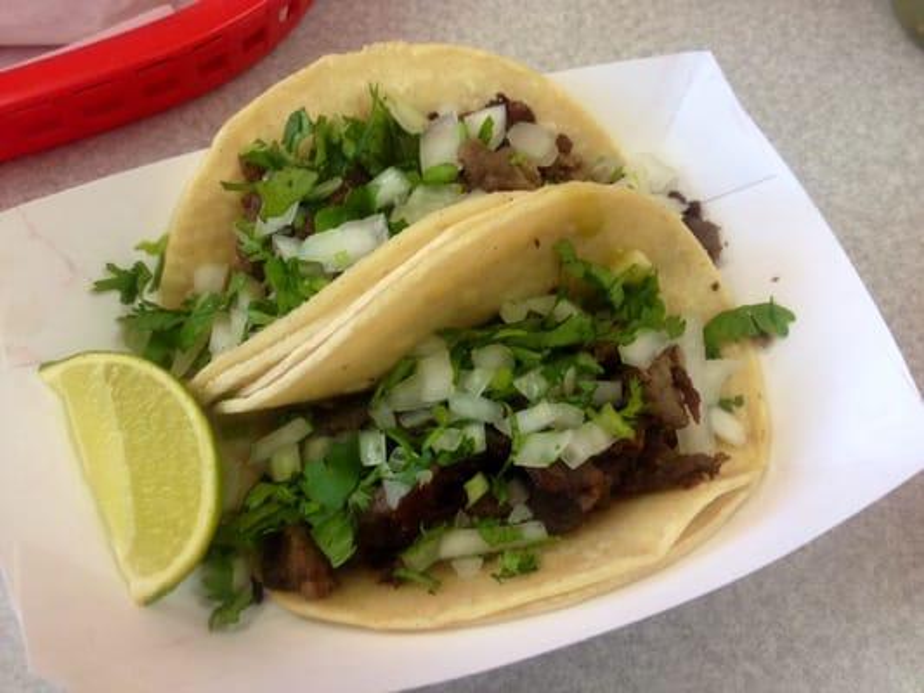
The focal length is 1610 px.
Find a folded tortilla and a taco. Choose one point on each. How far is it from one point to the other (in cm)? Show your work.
Folded tortilla: pixel (479, 298), depth ≈ 36.8 cm
Taco: pixel (507, 421), depth ≈ 36.7 cm
Offset across the image ≈ 2.9 cm
Depth offset = 36.8 - 36.7 = 0.1 cm
Distance = sqrt(offset across the image^2 + depth offset^2) = sqrt(2.9^2 + 0.1^2) = 2.9 cm
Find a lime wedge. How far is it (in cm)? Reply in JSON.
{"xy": [143, 463], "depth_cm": 36.2}
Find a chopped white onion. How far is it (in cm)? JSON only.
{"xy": [345, 243], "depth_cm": 37.6}
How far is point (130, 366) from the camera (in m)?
0.36
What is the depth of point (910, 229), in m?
0.45
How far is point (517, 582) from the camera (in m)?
0.36
